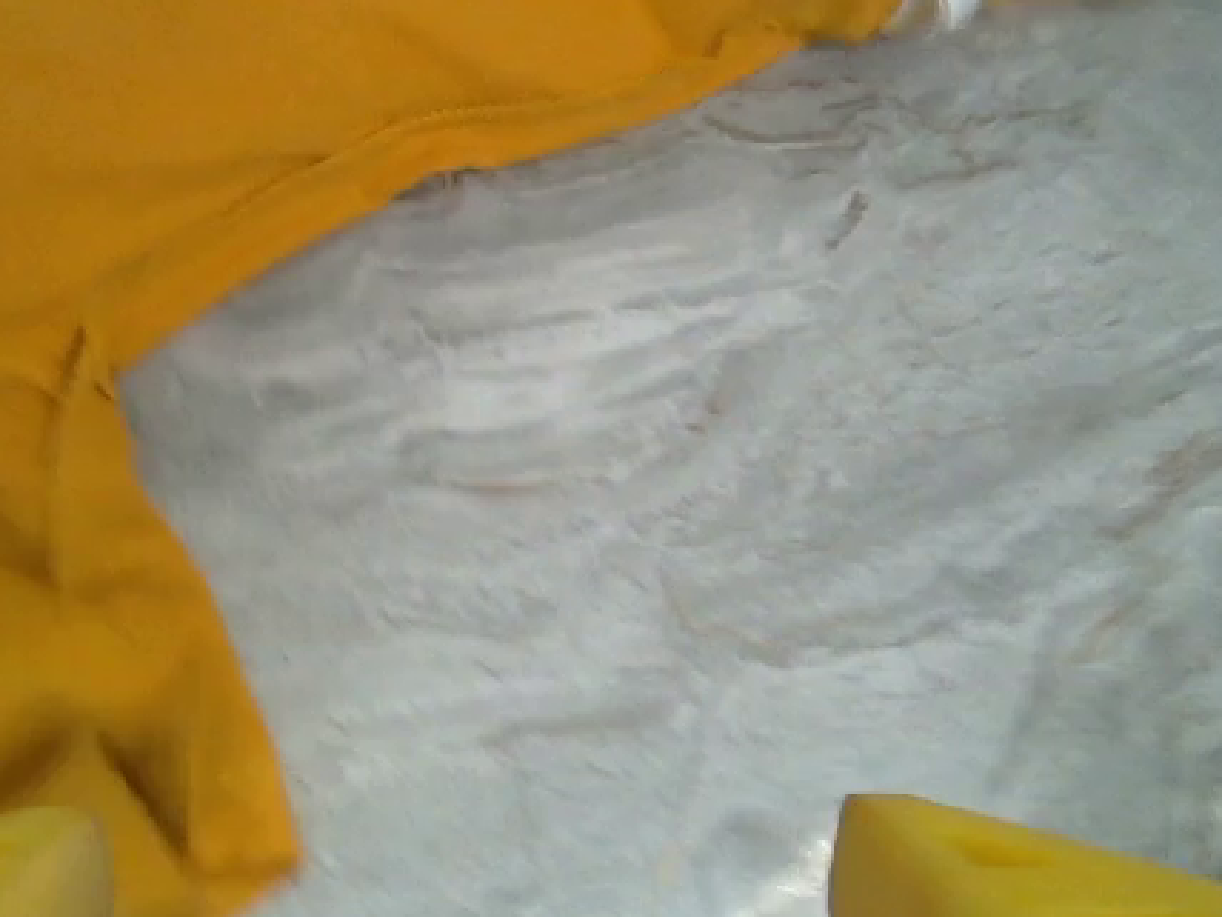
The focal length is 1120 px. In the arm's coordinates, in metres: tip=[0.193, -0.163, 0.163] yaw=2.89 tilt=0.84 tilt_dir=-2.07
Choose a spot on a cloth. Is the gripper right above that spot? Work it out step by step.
Cloth: pixel (112, 69)
Where the gripper would land: (276, 861)
Error right in the image ≈ -0.047 m
Error up in the image ≈ 0.154 m
Image right, in the arm's axes = (cos(yaw), sin(yaw)) = (cos(2.89), sin(2.89)) = (-0.969, 0.249)
Image up, in the arm's axes = (-sin(yaw), cos(yaw)) = (-0.249, -0.969)
Move = error right · image right + error up · image up = -0.047 · (-0.969, 0.249) + 0.154 · (-0.249, -0.969) = (0.007, -0.161) m
New position = tip + move = (0.193, -0.163) + (0.007, -0.161) = (0.200, -0.324) m
Length of the move = √(0.007² + (-0.161)²) = 0.161 m
Lined up (within 0.02 m)? 0.161 ≥ 0.02, so no
